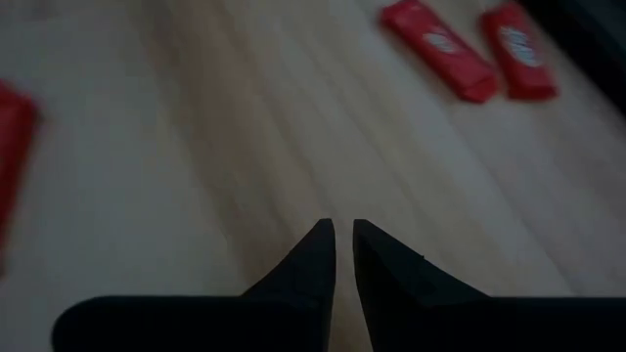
**Work out how far left or right the red KitKat bar @ (466, 72) is from the claw.**
Right by 8.3 cm

**lateral/vertical alignment correction for the red candy @ (16, 106)**
Left by 14.4 cm, up by 3.7 cm

**How far should the end effector advance along its axis to be level with the red KitKat bar @ (466, 72)?**
Approximately 11.2 cm

